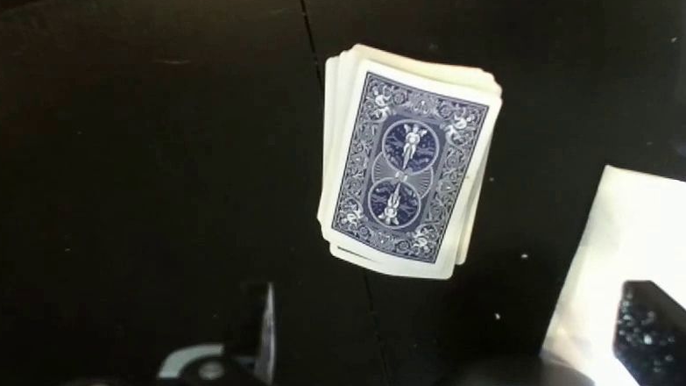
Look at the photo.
(1) Report the depth value at point [301, 81]. Give it in cm.
Solution: Point [301, 81] is at a depth of 30.1 centimeters.
(2) Can you measure point [209, 232] to point [618, 115]? Give it in cm.
Solution: Measured in 3D, the distance from point [209, 232] to point [618, 115] is 21.0 centimeters.
(3) How much farther into the scene does point [230, 154] lie than point [618, 115]? Give it in cm.
Solution: With point [618, 115] set to zero depth, point [230, 154] sits at 5.8 centimeters.
